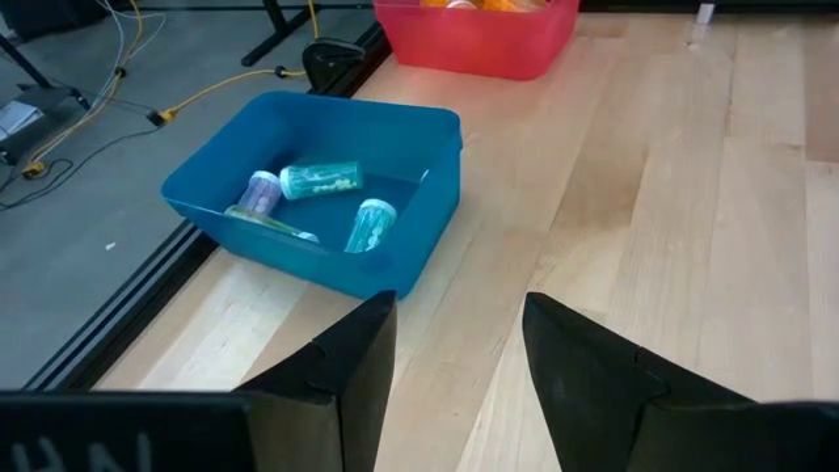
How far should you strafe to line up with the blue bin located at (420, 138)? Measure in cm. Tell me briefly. About 1.3 cm left.
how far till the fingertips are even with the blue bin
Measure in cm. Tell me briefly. That'd be 22.1 cm.
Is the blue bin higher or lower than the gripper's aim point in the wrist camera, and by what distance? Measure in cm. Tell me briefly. Around 1.9 cm up, I think.
